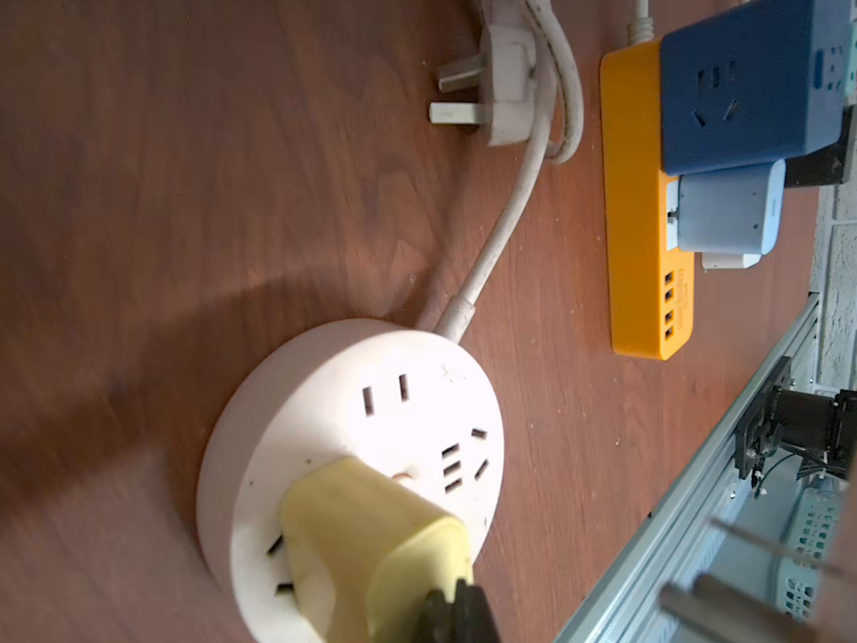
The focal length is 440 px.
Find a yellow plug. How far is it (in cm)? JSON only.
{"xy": [375, 544], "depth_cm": 8.6}
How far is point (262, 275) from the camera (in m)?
0.123
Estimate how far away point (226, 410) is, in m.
0.119
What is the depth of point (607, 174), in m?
0.235
